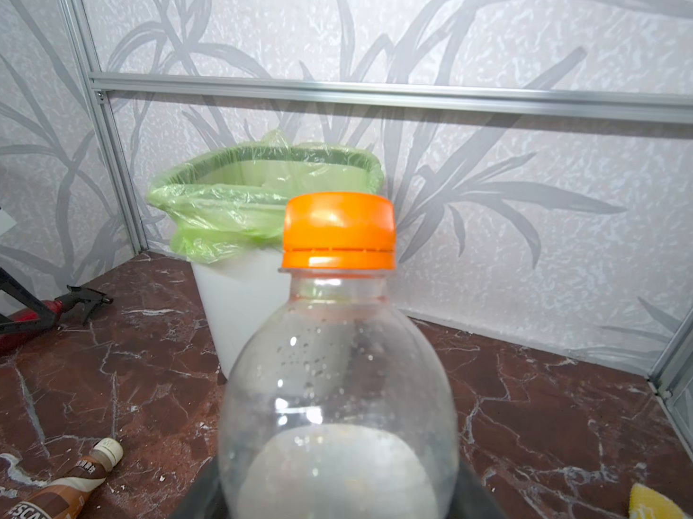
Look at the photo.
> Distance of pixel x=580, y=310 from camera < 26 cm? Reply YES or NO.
NO
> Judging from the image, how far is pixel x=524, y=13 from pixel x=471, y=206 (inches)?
10.3
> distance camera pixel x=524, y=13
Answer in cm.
45.5
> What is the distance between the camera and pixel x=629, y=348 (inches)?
23.3
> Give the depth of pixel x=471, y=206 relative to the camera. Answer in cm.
58.3
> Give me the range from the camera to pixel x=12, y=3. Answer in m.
0.570
